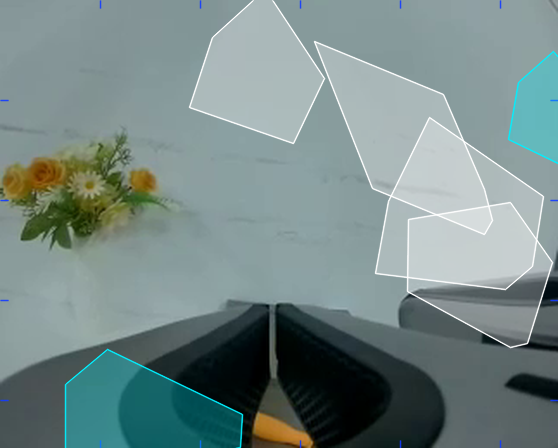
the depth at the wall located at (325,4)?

15.6in, roughly.

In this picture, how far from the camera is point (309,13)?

That's 15.5in.

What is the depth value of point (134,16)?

12.3in, roughly.

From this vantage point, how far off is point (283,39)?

Point (283,39) sits about 15.5in away.

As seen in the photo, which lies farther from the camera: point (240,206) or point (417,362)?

I think point (240,206).

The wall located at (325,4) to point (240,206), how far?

Around 16.9in.

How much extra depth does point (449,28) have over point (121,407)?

17.7in more distance.

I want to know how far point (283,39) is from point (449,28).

About 19.4in, straight-line.

